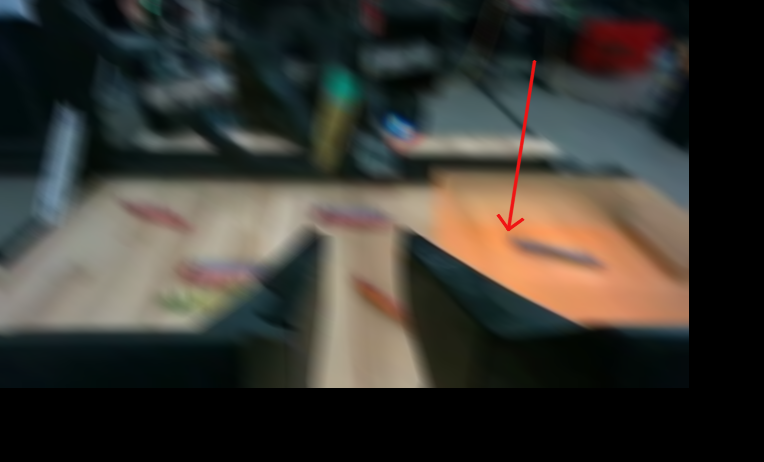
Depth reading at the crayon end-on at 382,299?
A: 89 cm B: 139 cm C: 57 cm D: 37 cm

D

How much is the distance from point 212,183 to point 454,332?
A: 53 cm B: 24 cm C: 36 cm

A

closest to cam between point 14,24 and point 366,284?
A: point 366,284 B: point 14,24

A

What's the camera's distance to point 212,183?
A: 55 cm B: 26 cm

A

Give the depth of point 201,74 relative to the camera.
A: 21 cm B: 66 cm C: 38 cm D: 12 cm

A

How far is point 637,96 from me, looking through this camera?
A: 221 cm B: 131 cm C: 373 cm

C

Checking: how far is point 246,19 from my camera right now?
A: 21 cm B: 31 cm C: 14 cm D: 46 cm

A

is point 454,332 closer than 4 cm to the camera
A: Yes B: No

B

